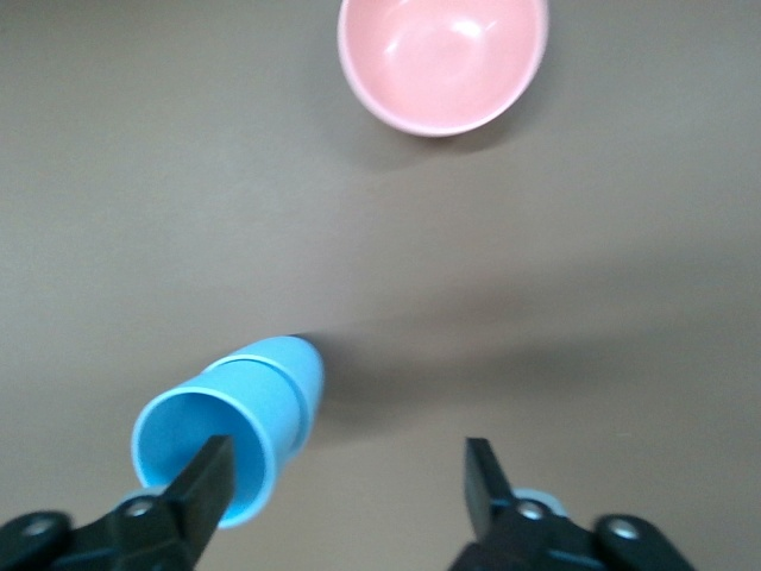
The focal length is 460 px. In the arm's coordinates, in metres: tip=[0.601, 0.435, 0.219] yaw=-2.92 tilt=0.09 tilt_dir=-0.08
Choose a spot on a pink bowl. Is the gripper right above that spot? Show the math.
Pink bowl: pixel (442, 58)
Where the gripper would land: (391, 334)
Gap right in the image ≈ 0.042 m
Gap up in the image ≈ 0.215 m
Image right, in the arm's axes = (cos(yaw), sin(yaw)) = (cos(-2.92), sin(-2.92)) = (-0.976, -0.220)
Image up, in the arm's axes = (-sin(yaw), cos(yaw)) = (0.220, -0.976)
Move = gap right * image right + gap up * image up = 0.042 * (-0.976, -0.220) + 0.215 * (0.220, -0.976) = (0.006, -0.219) m
Target = tip + move = (0.601, 0.435) + (0.006, -0.219) = (0.607, 0.216) m
Length of the move = sqrt(0.006^2 + (-0.219)^2) = 0.219 m
Lined up (within 0.02 m)? 0.219 >= 0.02, so no
